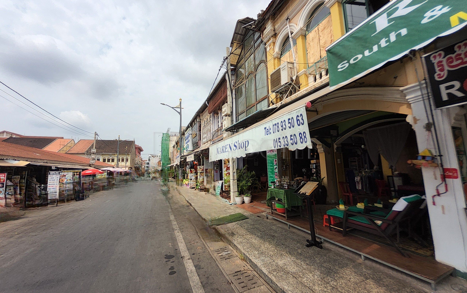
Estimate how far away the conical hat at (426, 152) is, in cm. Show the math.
Edges: (418, 155), (433, 155)
Actual size ≈ 24.5 cm
Size in pixels = 433 - 418 = 15 px
Focal length ≈ 180 px
Depth = focal length * actual size / size in pixels = 180 * 24.5 / 15 = 294.0 cm
